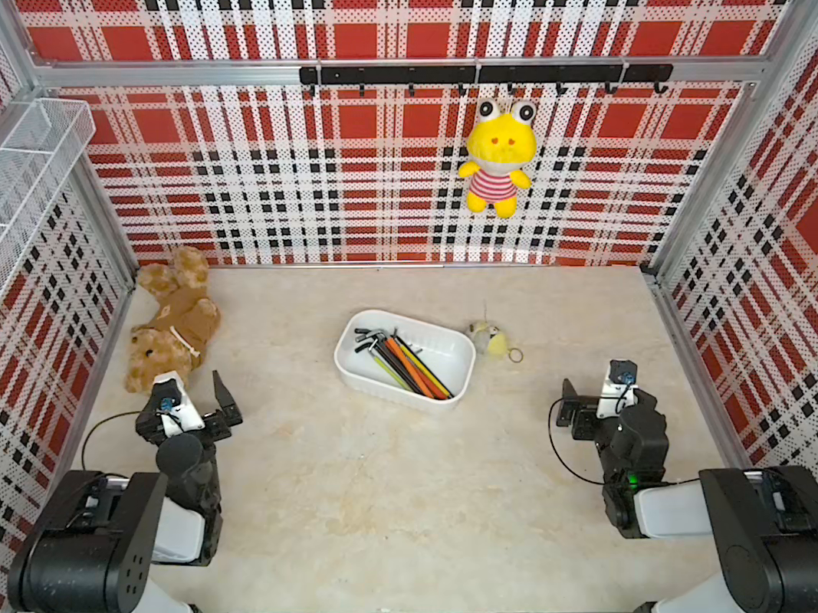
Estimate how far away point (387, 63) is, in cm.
92.2
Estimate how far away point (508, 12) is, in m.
0.863
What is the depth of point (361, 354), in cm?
109.1
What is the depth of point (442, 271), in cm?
126.7
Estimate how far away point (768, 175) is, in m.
0.948
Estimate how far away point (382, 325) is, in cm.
110.6
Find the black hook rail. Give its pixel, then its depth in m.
(461, 75), 0.900 m
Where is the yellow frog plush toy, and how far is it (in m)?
(500, 141), 0.930 m
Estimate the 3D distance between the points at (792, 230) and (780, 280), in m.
0.082
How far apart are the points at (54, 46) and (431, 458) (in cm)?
91.1
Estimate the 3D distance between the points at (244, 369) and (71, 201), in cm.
46.0
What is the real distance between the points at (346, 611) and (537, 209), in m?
0.850
